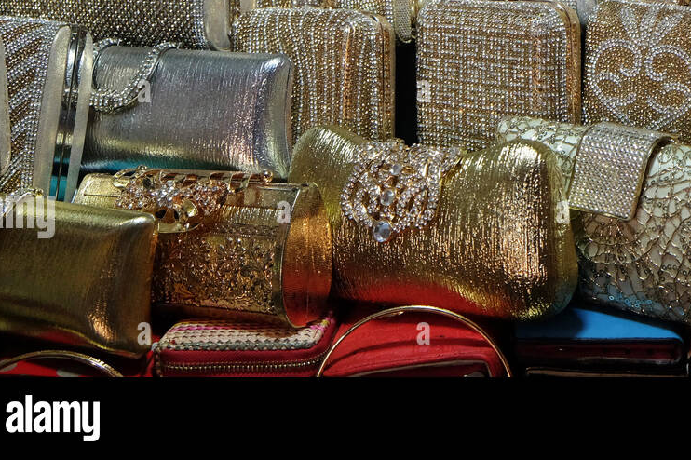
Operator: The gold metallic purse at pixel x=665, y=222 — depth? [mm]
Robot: 876 millimeters, roughly.
